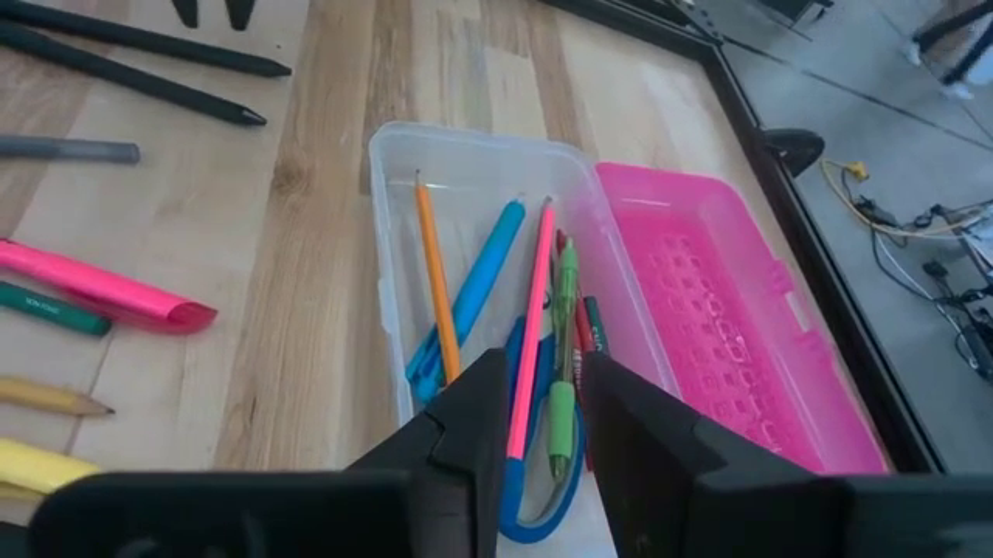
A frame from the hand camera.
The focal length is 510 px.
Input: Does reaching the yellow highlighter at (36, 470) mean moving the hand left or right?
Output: Left, that's it.
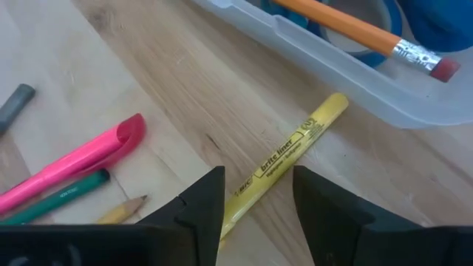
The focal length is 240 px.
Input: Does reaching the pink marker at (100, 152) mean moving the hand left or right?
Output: Left, that's it.
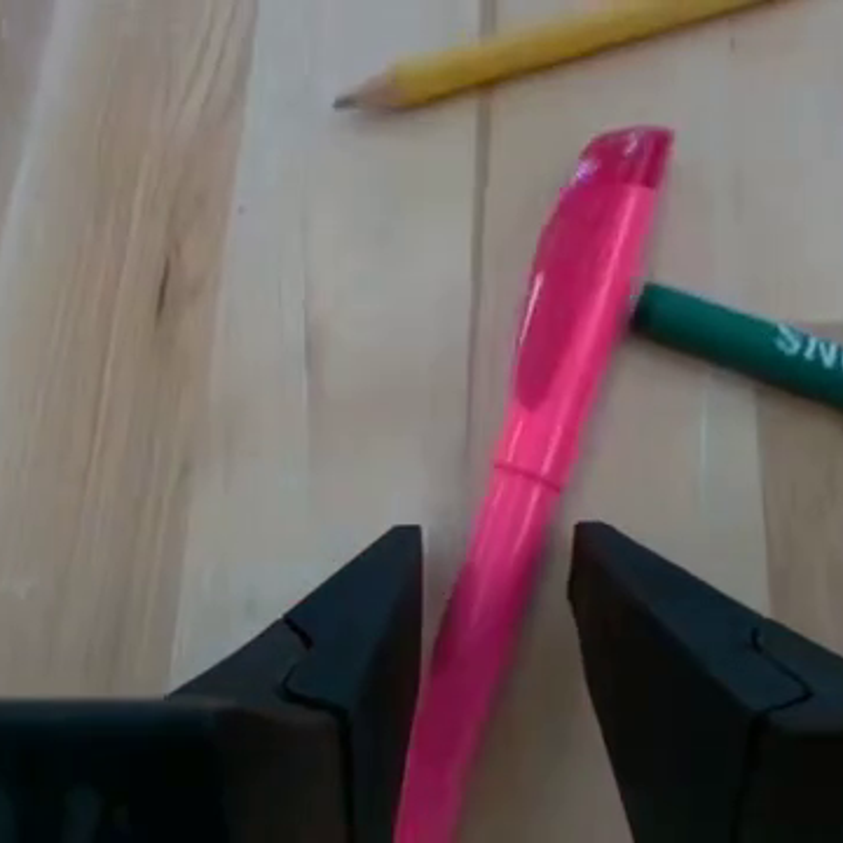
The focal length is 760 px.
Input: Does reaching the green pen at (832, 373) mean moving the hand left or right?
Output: Right, that's it.
